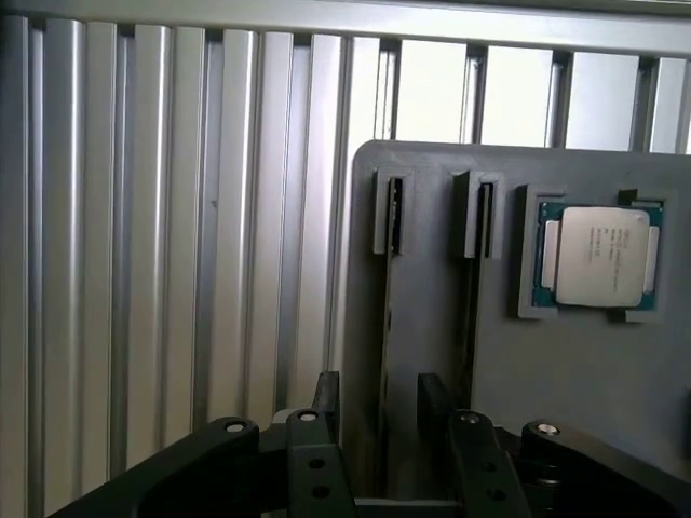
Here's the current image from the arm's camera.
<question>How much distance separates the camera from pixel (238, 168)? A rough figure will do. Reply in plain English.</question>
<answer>19 centimeters from the camera.</answer>
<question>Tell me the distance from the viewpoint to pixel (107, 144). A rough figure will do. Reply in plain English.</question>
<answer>About 19 centimeters.</answer>
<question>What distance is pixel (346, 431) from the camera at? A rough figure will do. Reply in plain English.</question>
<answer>20 centimeters.</answer>
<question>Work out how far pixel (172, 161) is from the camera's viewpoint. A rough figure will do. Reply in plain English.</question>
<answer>Maybe 19 centimeters.</answer>
